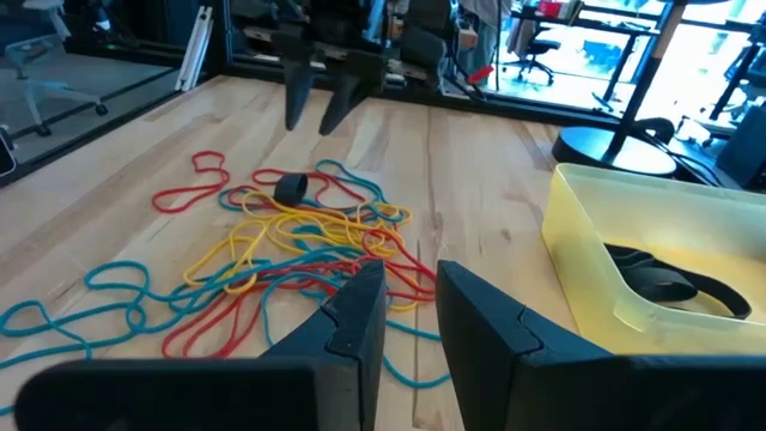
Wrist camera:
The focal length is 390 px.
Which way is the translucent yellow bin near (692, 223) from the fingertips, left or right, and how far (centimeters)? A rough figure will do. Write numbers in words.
twenty-nine centimetres right
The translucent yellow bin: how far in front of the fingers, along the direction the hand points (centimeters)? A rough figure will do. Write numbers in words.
twenty-six centimetres
